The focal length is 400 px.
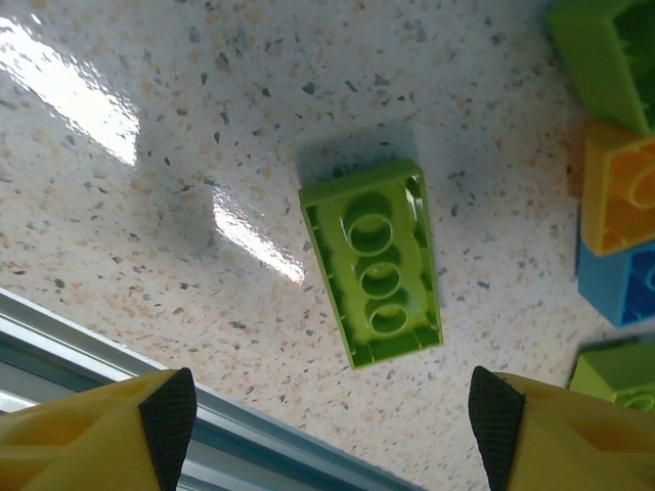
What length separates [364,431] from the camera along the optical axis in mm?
175

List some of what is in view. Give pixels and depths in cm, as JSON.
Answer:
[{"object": "green brick", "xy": [374, 261], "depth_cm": 11.3}, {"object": "tabletop", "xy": [155, 205], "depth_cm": 10.7}, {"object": "metal rail", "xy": [61, 349], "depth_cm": 13.5}]

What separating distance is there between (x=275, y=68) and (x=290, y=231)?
0.146 ft

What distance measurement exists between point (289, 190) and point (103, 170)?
48mm

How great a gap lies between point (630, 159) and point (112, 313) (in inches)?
5.91

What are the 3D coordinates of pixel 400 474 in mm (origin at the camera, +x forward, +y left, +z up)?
(198, -37, -115)

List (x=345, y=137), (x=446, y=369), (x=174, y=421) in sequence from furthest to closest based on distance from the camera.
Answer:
(x=446, y=369) → (x=345, y=137) → (x=174, y=421)

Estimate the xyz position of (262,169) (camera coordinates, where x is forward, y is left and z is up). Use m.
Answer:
(0.106, 0.017, 0.020)

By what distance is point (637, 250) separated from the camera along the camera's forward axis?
10.8 cm

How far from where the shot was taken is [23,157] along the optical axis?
0.096 meters

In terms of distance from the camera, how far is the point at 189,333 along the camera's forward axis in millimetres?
132

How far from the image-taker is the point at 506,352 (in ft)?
0.524

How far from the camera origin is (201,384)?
0.147 m

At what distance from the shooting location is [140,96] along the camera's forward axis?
0.093m

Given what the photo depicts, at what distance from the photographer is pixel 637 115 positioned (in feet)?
0.286

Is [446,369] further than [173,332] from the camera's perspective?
Yes

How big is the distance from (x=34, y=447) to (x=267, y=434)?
0.447 feet

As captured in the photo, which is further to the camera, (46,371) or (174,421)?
(46,371)
